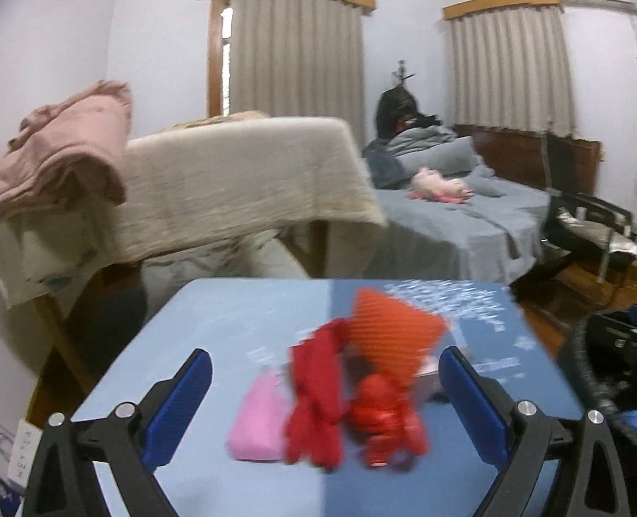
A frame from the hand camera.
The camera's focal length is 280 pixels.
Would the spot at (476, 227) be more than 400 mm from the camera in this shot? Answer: yes
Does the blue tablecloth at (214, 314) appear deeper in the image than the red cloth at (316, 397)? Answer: yes
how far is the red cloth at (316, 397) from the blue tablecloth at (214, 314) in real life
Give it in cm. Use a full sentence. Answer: The 3D distance between the blue tablecloth at (214, 314) and the red cloth at (316, 397) comes to 23.7 cm.
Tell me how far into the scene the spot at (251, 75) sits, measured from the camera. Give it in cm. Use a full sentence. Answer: The spot at (251, 75) lies at roughly 213.9 cm from the camera.
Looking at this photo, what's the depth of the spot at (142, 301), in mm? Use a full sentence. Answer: The z-distance from the camera to the spot at (142, 301) is 1374 mm.
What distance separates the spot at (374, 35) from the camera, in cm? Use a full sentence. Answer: The spot at (374, 35) is at a depth of 243.7 cm.
